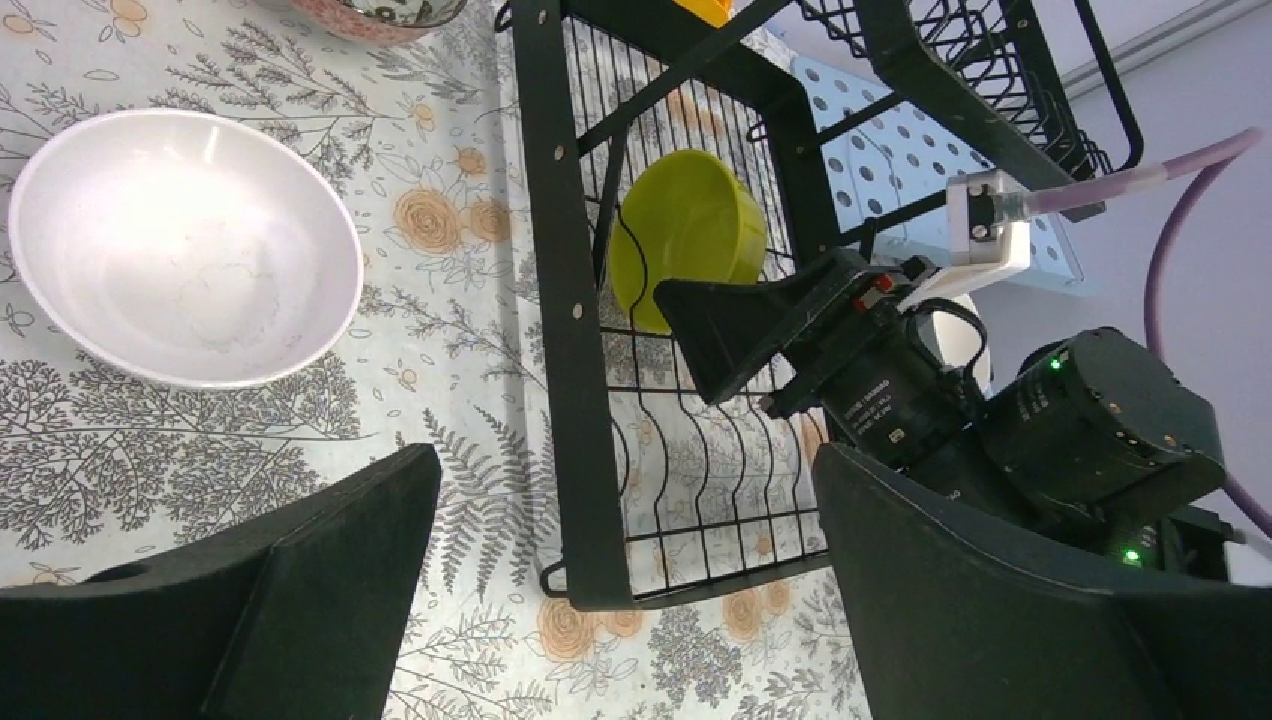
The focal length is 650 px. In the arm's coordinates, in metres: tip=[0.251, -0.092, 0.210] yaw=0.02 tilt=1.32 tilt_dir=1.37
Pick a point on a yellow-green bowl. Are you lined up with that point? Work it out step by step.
Yellow-green bowl: at (690, 210)
Where the gripper would land if lowered vertically: (343, 529)
Error right in the picture ≈ 0.157 m
Error up in the picture ≈ 0.203 m
Picture right, in the arm's axes = (cos(yaw), sin(yaw)) = (cos(0.02), sin(0.02)) = (1.000, 0.020)
Picture up, in the arm's axes = (-sin(yaw), cos(yaw)) = (-0.020, 1.000)
Move = error right · picture right + error up · picture up = 0.157 · (1.000, 0.020) + 0.203 · (-0.020, 1.000) = (0.153, 0.206) m
New position = tip + move = (0.251, -0.092) + (0.153, 0.206) = (0.404, 0.114) m
Length of the move = √(0.153² + 0.206²) = 0.257 m
Lined up (within 0.02 m)? 0.257 ≥ 0.02, so no
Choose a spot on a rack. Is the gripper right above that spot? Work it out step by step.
Rack: at (686, 501)
Where the gripper would land if lowered vertically: (343, 529)
Error right in the picture ≈ 0.221 m
Error up in the picture ≈ 0.036 m
Picture right, in the arm's axes = (cos(yaw), sin(yaw)) = (cos(0.02), sin(0.02)) = (1.000, 0.020)
Picture up, in the arm's axes = (-sin(yaw), cos(yaw)) = (-0.020, 1.000)
Move = error right · picture right + error up · picture up = 0.221 · (1.000, 0.020) + 0.036 · (-0.020, 1.000) = (0.220, 0.040) m
New position = tip + move = (0.251, -0.092) + (0.220, 0.040) = (0.471, -0.052) m
Length of the move = √(0.220² + 0.040²) = 0.224 m
Lined up (within 0.02 m)? 0.224 ≥ 0.02, so no
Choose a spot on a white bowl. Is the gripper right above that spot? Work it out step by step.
White bowl: at (183, 233)
Where the gripper would land if lowered vertically: (343, 529)
Error right in the picture ≈ -0.089 m
Error up in the picture ≈ 0.118 m
Picture right, in the arm's axes = (cos(yaw), sin(yaw)) = (cos(0.02), sin(0.02)) = (1.000, 0.020)
Picture up, in the arm's axes = (-sin(yaw), cos(yaw)) = (-0.020, 1.000)
Move = error right · picture right + error up · picture up = -0.089 · (1.000, 0.020) + 0.118 · (-0.020, 1.000) = (-0.091, 0.116) m
New position = tip + move = (0.251, -0.092) + (-0.091, 0.116) = (0.160, 0.024) m
Length of the move = √((-0.091)² + 0.116²) = 0.147 m
Lined up (within 0.02 m)? 0.147 ≥ 0.02, so no
